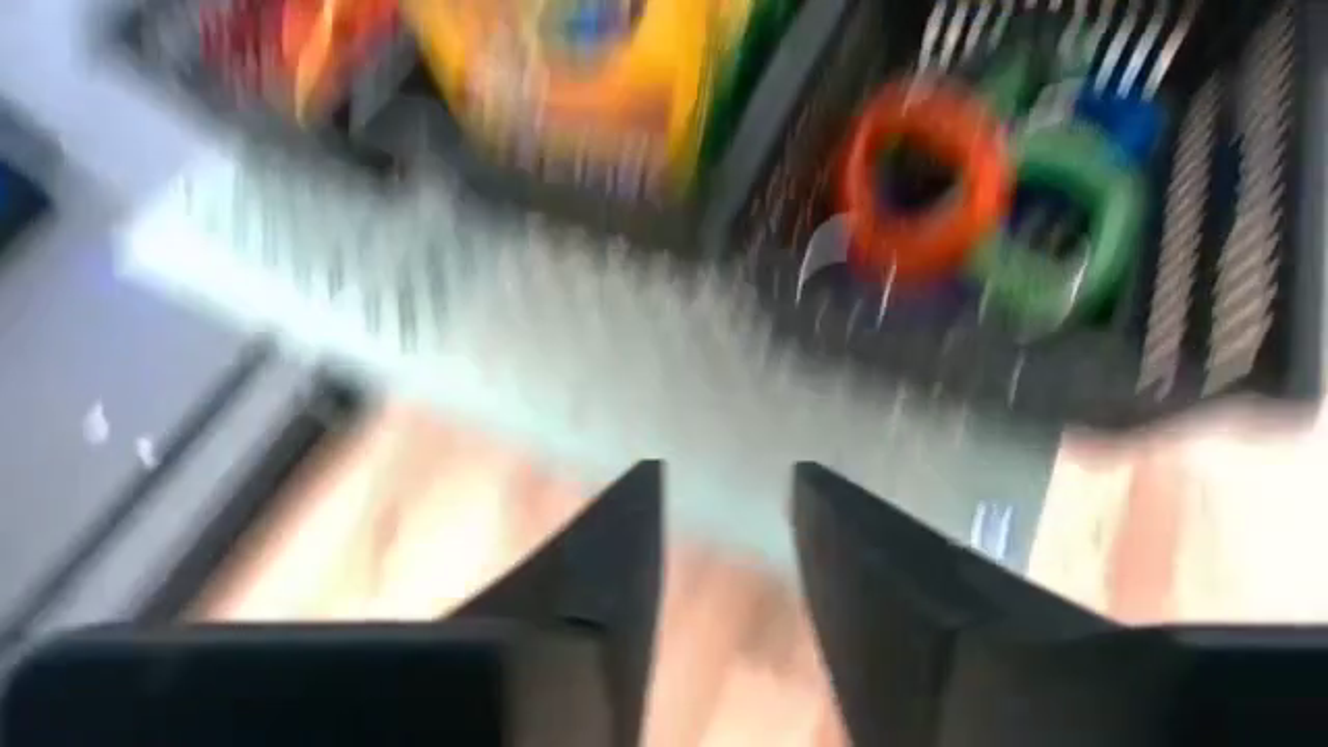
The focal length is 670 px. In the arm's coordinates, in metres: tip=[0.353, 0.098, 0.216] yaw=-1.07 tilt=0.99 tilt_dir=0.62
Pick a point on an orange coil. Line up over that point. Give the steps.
Orange coil: at (909, 245)
Where the gripper would land: (786, 720)
Offset right in the image ≈ 0.050 m
Offset up in the image ≈ 0.089 m
Image right, in the arm's axes = (cos(yaw), sin(yaw)) = (cos(-1.07), sin(-1.07)) = (0.480, -0.877)
Image up, in the arm's axes = (-sin(yaw), cos(yaw)) = (0.877, 0.480)
Move = offset right × image right + offset up × image up = 0.050 × (0.480, -0.877) + 0.089 × (0.877, 0.480) = (0.102, -0.001) m
Target = tip + move = (0.353, 0.098) + (0.102, -0.001) = (0.455, 0.097) m
Distance to move = √(0.102² + (-0.001)²) = 0.102 m
Lined up before the move (within 0.02 m)? 0.102 ≥ 0.02, so no
